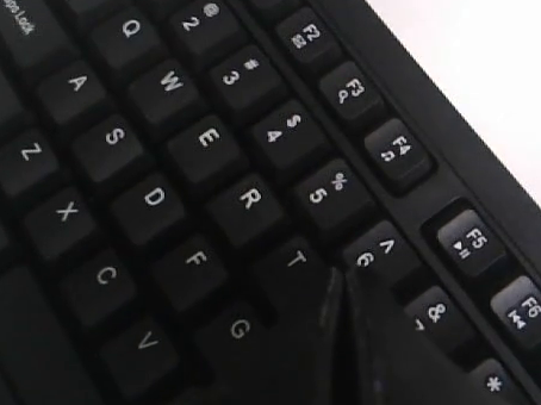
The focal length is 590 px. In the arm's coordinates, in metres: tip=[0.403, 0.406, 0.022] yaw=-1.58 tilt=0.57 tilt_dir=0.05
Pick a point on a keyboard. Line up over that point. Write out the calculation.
Keyboard: pixel (197, 128)
Where the gripper would land: (342, 336)
Error right in the image ≈ -0.036 m
Error up in the image ≈ 0.050 m
Image right, in the arm's axes = (cos(yaw), sin(yaw)) = (cos(-1.58), sin(-1.58)) = (-0.009, -1.000)
Image up, in the arm's axes = (-sin(yaw), cos(yaw)) = (1.000, -0.009)
Move = error right · image right + error up · image up = -0.036 · (-0.009, -1.000) + 0.050 · (1.000, -0.009) = (0.050, 0.036) m
Target = tip + move = (0.403, 0.406) + (0.050, 0.036) = (0.453, 0.442) m
Length of the move = √(0.050² + 0.036²) = 0.062 m
Lined up already (within 0.02 m)? 0.062 ≥ 0.02, so no
